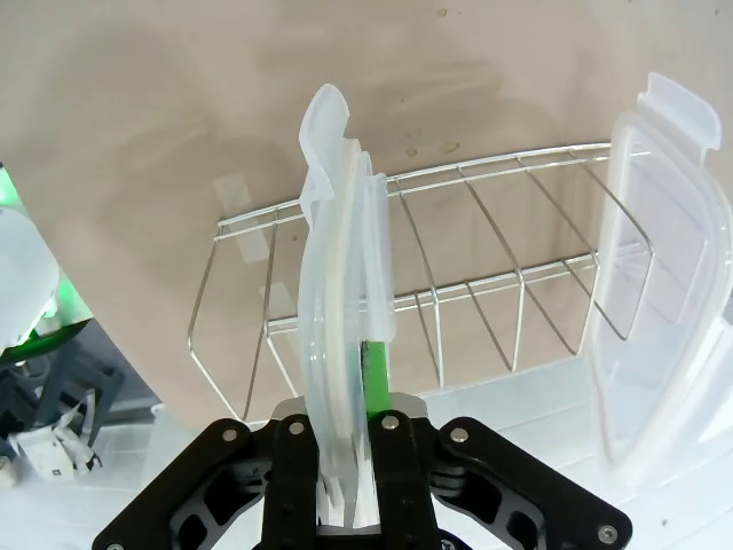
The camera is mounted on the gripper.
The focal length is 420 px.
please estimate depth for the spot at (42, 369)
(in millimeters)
The depth is 1615 mm.

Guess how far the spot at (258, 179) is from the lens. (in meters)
About 0.231 m from the camera.

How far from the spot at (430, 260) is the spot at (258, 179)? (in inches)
approx 4.8 in

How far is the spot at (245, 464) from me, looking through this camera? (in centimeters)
I'd estimate 9.6 cm.

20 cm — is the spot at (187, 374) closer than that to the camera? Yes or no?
no

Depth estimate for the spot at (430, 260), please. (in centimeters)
Maybe 27.4 cm.

